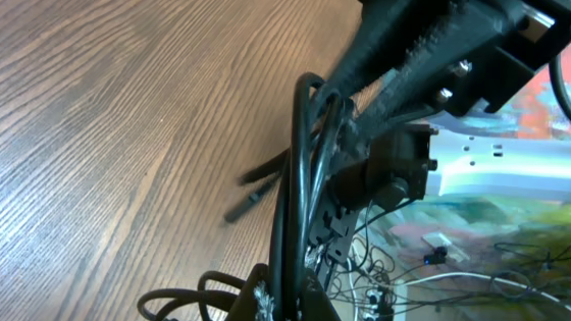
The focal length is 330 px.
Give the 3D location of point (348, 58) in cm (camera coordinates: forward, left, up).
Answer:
(14.6, -2.8, 4.5)

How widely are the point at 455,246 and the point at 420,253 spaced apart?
7.32 inches

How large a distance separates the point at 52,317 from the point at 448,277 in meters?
1.53

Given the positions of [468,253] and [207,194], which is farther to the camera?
[468,253]

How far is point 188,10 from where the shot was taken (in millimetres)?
456

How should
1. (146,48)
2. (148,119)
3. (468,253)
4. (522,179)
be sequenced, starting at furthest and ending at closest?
1. (468,253)
2. (146,48)
3. (148,119)
4. (522,179)

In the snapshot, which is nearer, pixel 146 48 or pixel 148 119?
pixel 148 119

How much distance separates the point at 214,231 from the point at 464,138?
29.5 cm

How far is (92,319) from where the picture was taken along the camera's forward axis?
286 mm

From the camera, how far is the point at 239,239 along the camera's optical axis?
1.280 ft

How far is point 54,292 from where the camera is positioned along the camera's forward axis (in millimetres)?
278

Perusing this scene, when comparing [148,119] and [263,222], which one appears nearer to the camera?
[148,119]

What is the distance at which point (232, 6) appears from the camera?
50.7 cm

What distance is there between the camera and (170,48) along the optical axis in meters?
0.42

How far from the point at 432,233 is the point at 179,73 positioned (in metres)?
1.37

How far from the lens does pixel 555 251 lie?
116.1 centimetres

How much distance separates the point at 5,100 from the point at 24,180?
0.08 meters

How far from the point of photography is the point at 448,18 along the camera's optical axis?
145mm

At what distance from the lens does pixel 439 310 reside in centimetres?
175.3

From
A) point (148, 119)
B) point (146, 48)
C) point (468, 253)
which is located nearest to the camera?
point (148, 119)

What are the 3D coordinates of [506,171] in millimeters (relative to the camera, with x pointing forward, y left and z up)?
(327, -222, -11)

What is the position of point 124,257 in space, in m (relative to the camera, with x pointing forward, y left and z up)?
(0.316, 0.153, -0.093)

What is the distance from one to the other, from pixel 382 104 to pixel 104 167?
0.29 meters
